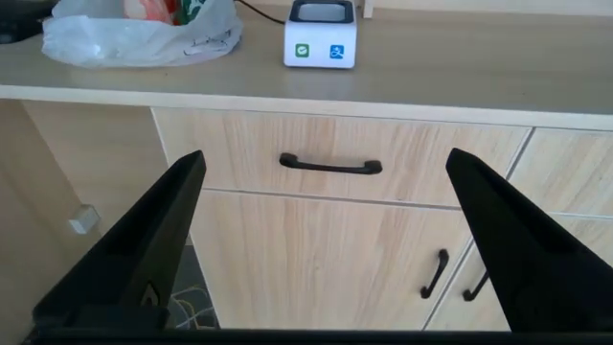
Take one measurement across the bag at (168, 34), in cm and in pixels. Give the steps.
Physical size: about 25.2 cm
Endpoints: (43, 34), (241, 34)
Size in the image = 241 - 43 = 198 px
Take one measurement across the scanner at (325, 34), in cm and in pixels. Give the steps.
Physical size: about 9.2 cm
Endpoints: (283, 34), (356, 34)
Size in the image = 356 - 283 = 73 px
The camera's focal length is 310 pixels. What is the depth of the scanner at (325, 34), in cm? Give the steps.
Distance from the camera = focal length * physical size / size in the image = 310 * 9.2 / 73 = 39.1 cm
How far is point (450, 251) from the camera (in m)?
0.504
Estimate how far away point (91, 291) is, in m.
0.062
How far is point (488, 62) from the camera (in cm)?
46.5
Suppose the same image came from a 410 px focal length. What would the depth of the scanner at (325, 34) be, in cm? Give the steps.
Distance from the camera = focal length * physical size / size in the image = 410 * 9.2 / 73 = 51.7 cm
